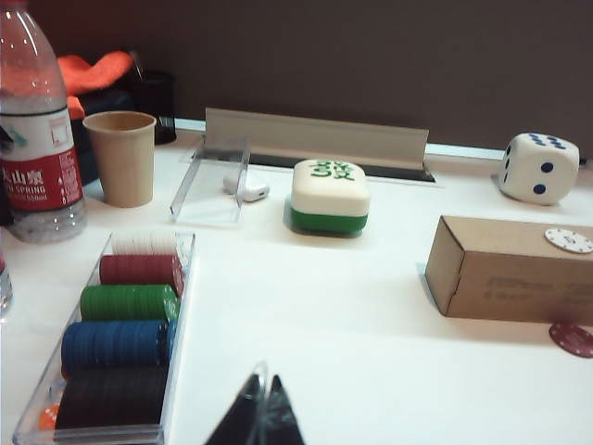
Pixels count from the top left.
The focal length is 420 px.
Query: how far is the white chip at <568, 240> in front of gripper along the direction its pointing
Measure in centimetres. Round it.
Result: 25
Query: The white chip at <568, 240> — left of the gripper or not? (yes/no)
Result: No.
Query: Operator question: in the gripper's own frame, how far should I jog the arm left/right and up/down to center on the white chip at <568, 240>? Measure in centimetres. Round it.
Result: 23 to the right / 11 down
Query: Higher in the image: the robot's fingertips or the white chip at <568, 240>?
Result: The white chip at <568, 240>.
